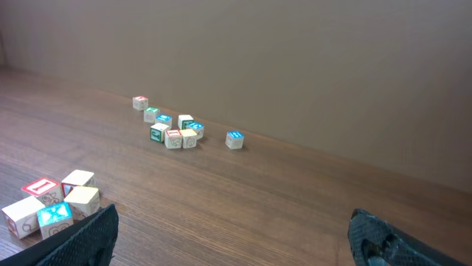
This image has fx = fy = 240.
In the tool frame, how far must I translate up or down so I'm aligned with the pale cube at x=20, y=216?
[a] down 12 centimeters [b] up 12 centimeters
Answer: a
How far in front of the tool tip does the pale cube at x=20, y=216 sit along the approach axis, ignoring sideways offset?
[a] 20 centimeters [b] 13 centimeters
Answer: b
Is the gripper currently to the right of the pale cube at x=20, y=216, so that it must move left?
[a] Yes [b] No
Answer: a
